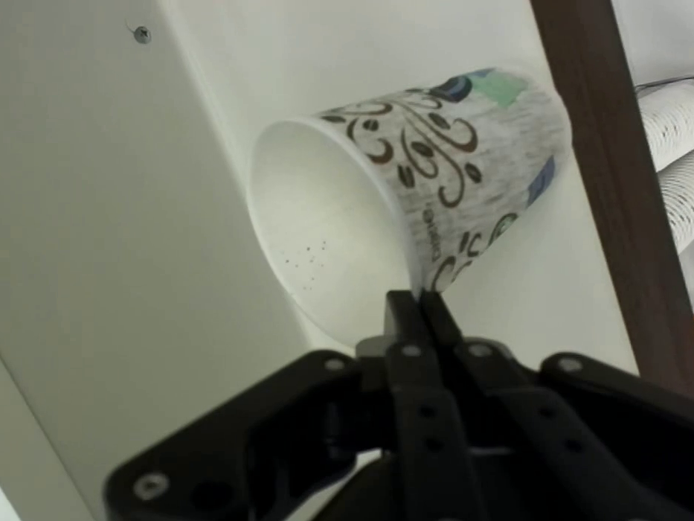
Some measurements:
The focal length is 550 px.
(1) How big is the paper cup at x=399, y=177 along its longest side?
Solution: 12.9 cm
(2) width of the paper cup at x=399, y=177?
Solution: 6.5 cm
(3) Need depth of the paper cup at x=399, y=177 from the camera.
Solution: 15.8 cm
